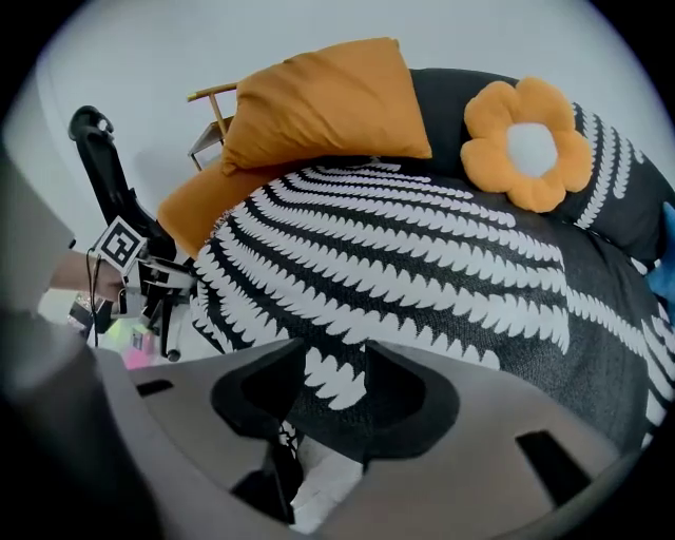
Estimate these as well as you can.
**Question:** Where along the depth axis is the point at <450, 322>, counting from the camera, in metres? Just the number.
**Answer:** 0.126

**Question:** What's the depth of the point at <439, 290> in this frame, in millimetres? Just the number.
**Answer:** 148

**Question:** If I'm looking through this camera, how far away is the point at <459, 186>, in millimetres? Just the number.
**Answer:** 272

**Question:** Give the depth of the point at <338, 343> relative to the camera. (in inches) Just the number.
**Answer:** 5.5

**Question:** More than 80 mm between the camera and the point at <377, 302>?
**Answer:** Yes.

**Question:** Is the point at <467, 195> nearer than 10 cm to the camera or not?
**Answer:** No.

